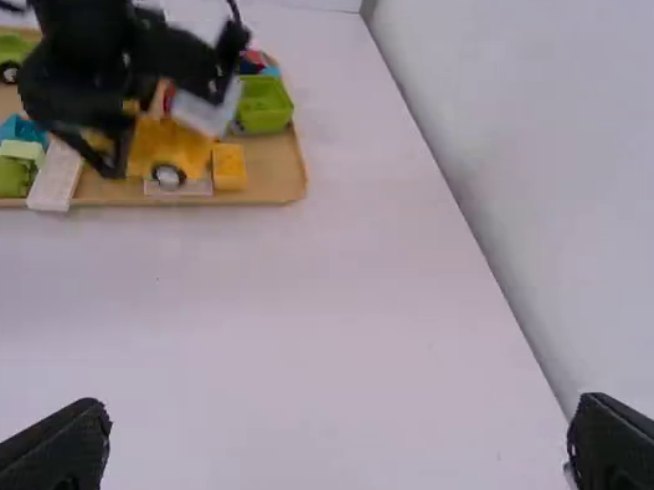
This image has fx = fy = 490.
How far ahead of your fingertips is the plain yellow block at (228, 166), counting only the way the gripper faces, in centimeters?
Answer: 41.2 cm ahead.
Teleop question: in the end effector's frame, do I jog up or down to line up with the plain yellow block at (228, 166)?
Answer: It's down in the gripper's frame.
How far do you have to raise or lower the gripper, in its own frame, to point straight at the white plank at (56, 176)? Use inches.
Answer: You'd move 2.5 in down.
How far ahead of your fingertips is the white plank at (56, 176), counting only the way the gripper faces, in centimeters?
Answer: 35.5 cm ahead.
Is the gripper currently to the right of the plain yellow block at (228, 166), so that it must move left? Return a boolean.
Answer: True
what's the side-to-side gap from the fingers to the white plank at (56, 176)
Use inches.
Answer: Something like 10.3 in to the left.
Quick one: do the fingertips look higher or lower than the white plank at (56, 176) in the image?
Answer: In the image, the fingertips appear lower than the white plank at (56, 176).
